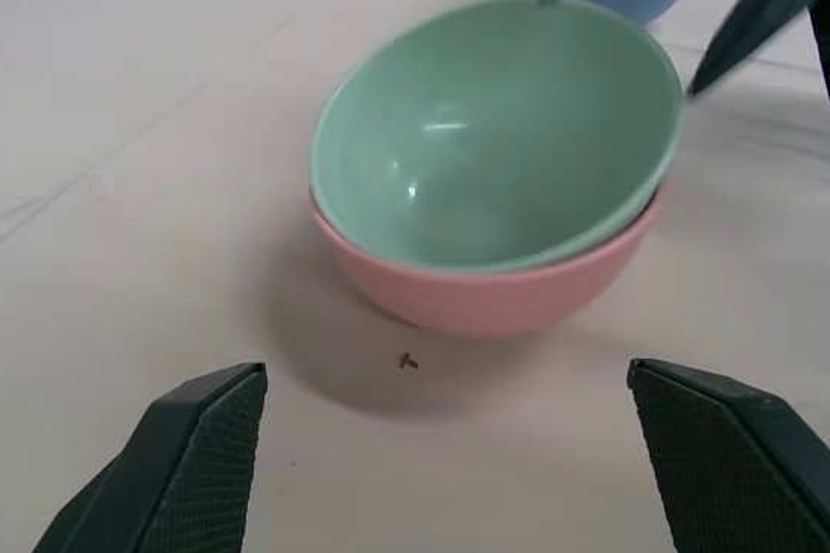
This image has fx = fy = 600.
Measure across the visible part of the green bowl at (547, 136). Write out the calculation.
Physical size ≈ 12.7 cm
Opposite edges: (320, 121), (675, 146)
Size in the image = √((675 − 320)² + (146 − 121)²) = 356 px
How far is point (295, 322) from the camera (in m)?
0.250
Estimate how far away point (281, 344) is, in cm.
24.3
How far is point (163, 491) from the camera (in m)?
0.063
